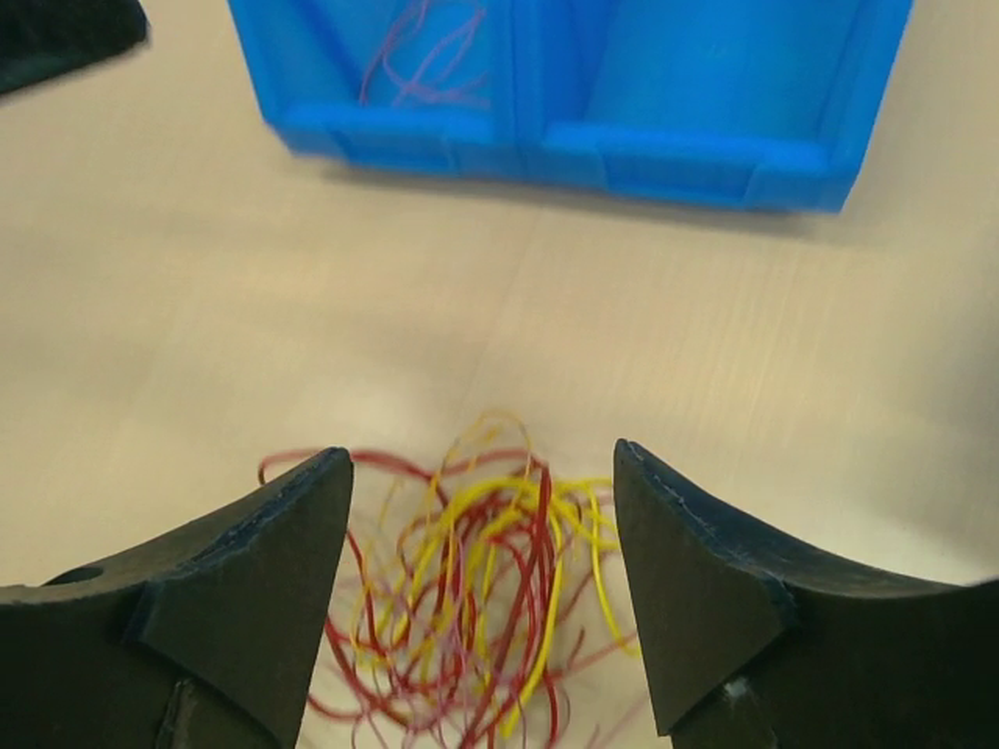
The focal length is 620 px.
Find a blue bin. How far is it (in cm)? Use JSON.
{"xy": [715, 102], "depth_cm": 34.3}
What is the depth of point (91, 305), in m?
0.41
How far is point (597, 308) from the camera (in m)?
0.32
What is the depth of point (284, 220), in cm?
39.0
